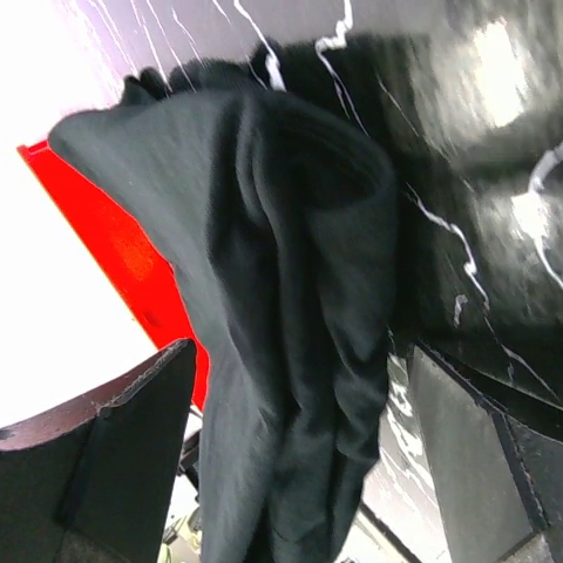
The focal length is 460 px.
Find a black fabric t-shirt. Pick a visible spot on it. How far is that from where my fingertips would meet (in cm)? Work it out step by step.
Where the fingertips would meet: pixel (301, 346), depth ≈ 14.9 cm
Black fabric t-shirt: pixel (264, 198), depth ≈ 10.8 cm
Forward = object depth - fingertip depth = 10.8 - 14.9 = -4.1 cm
Right of the fingertips ≈ -0.8 cm
Down from the fingertips ≈ -4.0 cm
Straight-line distance = √(forward² + right² + down²) = √((-4.1)² + (-0.8)² + (-4.0)²) = 5.8 cm
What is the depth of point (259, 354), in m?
0.124
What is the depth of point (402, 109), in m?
0.096
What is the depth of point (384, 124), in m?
0.103
